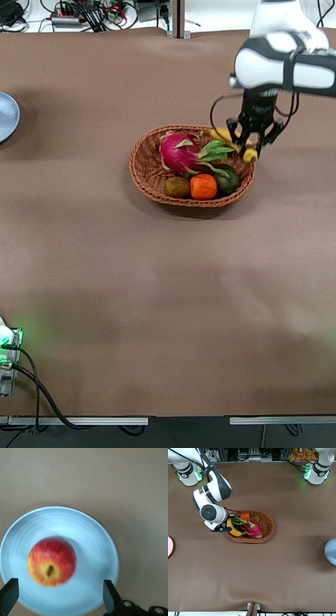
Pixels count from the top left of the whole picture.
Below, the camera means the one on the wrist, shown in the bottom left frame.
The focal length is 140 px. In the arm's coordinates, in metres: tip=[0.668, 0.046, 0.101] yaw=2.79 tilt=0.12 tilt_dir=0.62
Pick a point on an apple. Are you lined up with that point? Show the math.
Apple: pixel (52, 562)
Going straight down, the gripper lands at: (64, 571)
Gap right in the image: about -0.017 m
Gap up in the image: about 0.016 m
Image right, in the arm's axes = (cos(yaw), sin(yaw)) = (cos(2.79), sin(2.79)) = (-0.939, 0.344)
Image up, in the arm's axes = (-sin(yaw), cos(yaw)) = (-0.344, -0.939)
Move = gap right * image right + gap up * image up = -0.017 * (-0.939, 0.344) + 0.016 * (-0.344, -0.939) = (0.010, -0.021) m
Goal = tip + move = (0.668, 0.046) + (0.010, -0.021) = (0.678, 0.025) m
Distance to move = sqrt(0.010^2 + (-0.021)^2) = 0.023 m
Lined up (within 0.02 m)? 0.023 >= 0.02, so no
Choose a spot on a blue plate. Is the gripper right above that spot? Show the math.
Blue plate: pixel (94, 539)
Going straight down, the gripper lands at: (64, 571)
Gap right in the image: about 0.046 m
Gap up in the image: about 0.036 m
Image right, in the arm's axes = (cos(yaw), sin(yaw)) = (cos(2.79), sin(2.79)) = (-0.939, 0.344)
Image up, in the arm's axes = (-sin(yaw), cos(yaw)) = (-0.344, -0.939)
Move = gap right * image right + gap up * image up = 0.046 * (-0.939, 0.344) + 0.036 * (-0.344, -0.939) = (-0.056, -0.018) m
Goal = tip + move = (0.668, 0.046) + (-0.056, -0.018) = (0.612, 0.028) m
Distance to move = sqrt((-0.056)^2 + (-0.018)^2) = 0.059 m
Lined up (within 0.02 m)? 0.059 >= 0.02, so no
